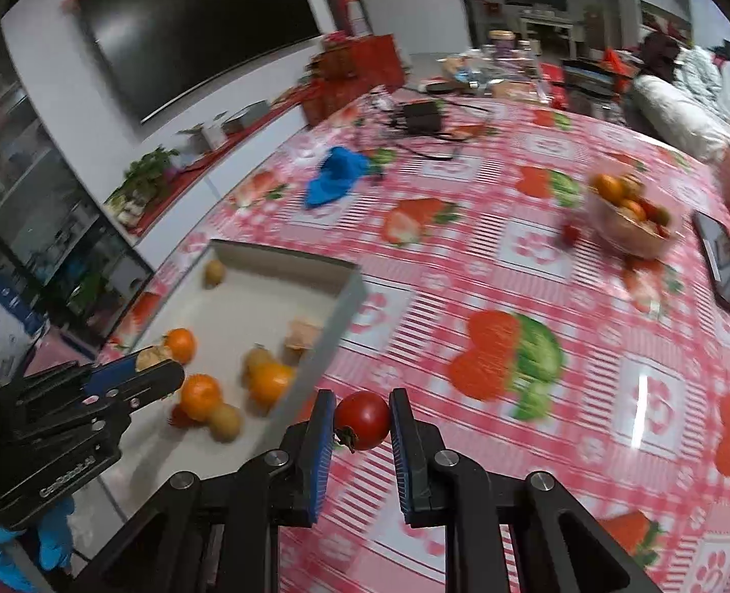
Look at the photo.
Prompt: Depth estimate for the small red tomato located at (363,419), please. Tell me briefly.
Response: Roughly 10.1 cm.

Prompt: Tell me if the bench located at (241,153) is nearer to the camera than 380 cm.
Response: Yep.

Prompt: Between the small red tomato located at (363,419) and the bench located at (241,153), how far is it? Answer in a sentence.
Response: I'd say 191.2 cm.

